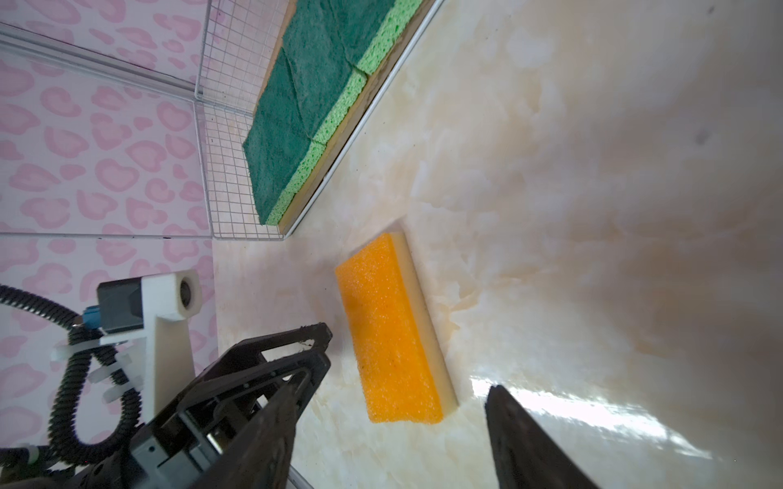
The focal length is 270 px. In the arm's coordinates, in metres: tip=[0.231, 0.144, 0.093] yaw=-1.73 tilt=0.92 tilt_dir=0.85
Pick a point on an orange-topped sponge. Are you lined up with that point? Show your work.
Orange-topped sponge: pixel (406, 384)
Where the gripper would land if it went straight down: (501, 339)
Gap right in the image ≈ -0.054 m
Gap up in the image ≈ -0.037 m
Image right, in the arm's axes = (cos(yaw), sin(yaw)) = (cos(-1.73), sin(-1.73)) = (-0.159, -0.987)
Image up, in the arm's axes = (-sin(yaw), cos(yaw)) = (0.987, -0.159)
Move = gap right × image right + gap up × image up = -0.054 × (-0.159, -0.987) + (-0.037) × (0.987, -0.159) = (-0.028, 0.059) m
Target = tip + move = (0.231, 0.144) + (-0.028, 0.059) = (0.203, 0.203) m
Distance to move = √((-0.028)² + 0.059²) = 0.065 m
Lined up (within 0.02 m)? 0.065 ≥ 0.02, so no
